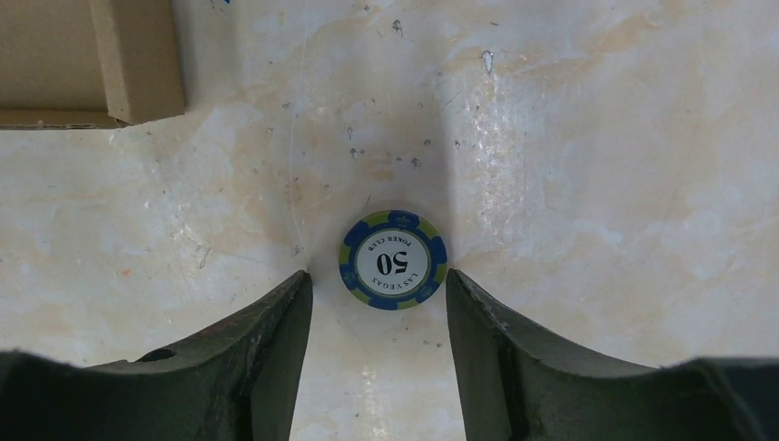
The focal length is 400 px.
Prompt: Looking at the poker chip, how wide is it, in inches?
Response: Maybe 1.5 in.

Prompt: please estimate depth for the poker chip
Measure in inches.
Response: I'd estimate 5.7 in.

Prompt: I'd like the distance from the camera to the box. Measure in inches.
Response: It's about 4.9 in away.

